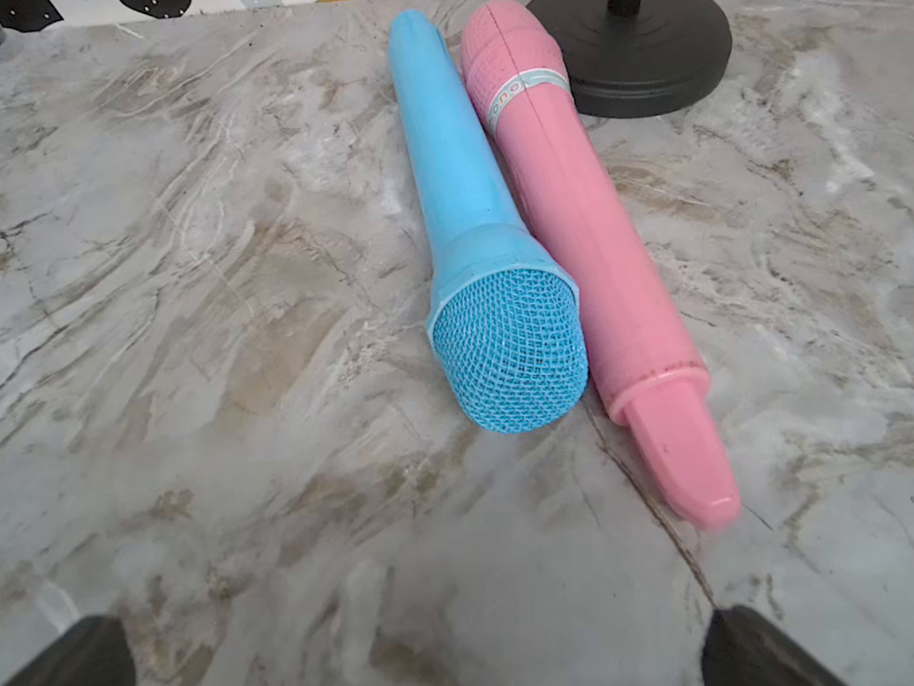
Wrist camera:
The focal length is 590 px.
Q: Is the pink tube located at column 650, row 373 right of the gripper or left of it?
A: right
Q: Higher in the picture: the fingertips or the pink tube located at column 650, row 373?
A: The pink tube located at column 650, row 373
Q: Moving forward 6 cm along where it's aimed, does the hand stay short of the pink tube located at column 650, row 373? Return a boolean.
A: True
